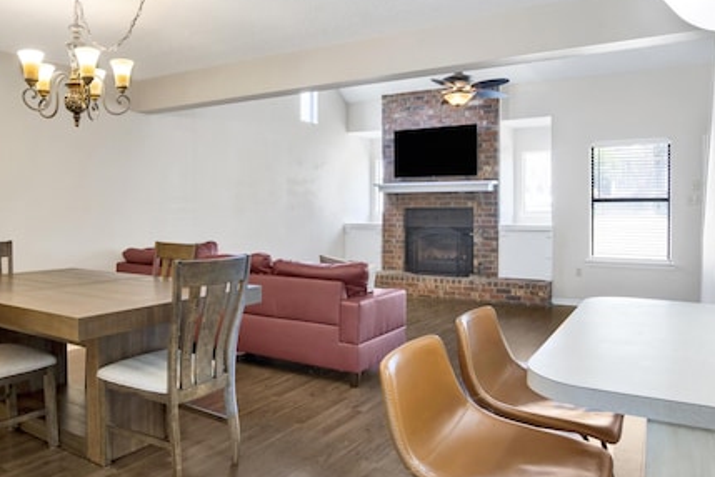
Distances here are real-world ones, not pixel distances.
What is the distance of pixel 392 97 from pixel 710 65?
12.9ft

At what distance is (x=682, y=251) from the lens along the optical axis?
692 cm

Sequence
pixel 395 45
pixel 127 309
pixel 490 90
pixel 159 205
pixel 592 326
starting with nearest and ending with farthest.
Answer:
pixel 592 326 → pixel 127 309 → pixel 395 45 → pixel 159 205 → pixel 490 90

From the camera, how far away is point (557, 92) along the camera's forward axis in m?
7.53

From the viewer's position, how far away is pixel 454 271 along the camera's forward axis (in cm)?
841

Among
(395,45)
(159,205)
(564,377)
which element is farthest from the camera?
(159,205)

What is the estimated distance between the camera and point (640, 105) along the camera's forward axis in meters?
7.08

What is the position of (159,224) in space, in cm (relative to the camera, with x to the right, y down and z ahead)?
(-212, -15, 570)

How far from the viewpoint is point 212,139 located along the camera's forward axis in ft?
20.9

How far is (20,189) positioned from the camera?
14.3 feet

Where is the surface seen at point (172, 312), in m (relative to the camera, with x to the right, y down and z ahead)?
(-0.82, 0.33, 2.37)

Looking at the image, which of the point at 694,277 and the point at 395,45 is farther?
the point at 694,277

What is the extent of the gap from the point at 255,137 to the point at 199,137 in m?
1.02

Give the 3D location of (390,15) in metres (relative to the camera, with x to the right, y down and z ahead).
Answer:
(0.21, -1.50, 3.74)

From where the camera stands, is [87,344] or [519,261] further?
[519,261]

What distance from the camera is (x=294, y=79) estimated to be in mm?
4541

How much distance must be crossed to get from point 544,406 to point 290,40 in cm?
335

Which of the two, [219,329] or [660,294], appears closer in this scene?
[219,329]

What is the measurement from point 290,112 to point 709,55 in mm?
4930

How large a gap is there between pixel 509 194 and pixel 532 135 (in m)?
1.00

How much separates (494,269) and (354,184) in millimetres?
2790

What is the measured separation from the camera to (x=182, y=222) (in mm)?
6015

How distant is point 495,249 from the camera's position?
7.98 metres
